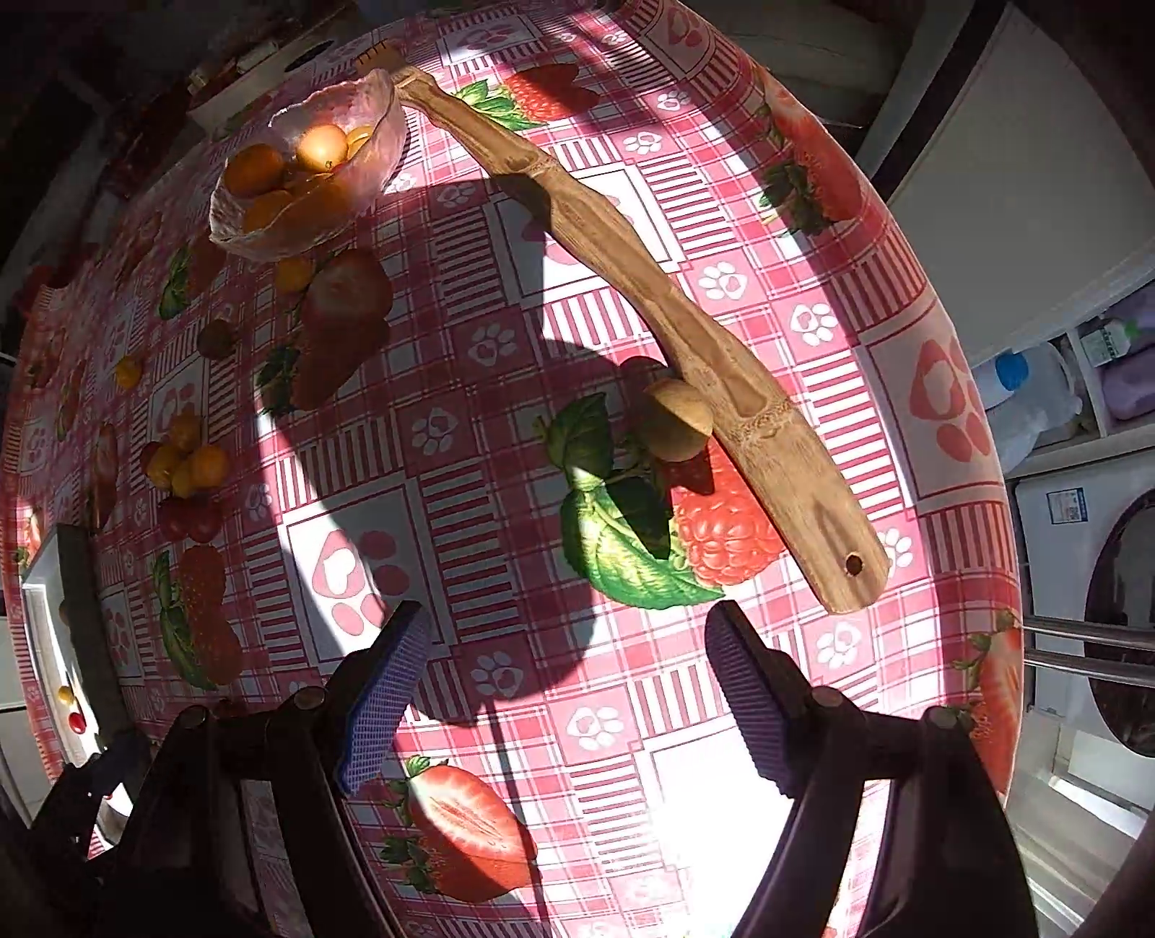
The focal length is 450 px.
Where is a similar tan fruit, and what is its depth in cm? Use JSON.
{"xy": [676, 421], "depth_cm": 13.5}
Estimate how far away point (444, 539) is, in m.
0.16
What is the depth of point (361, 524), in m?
0.17
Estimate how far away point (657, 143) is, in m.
0.17
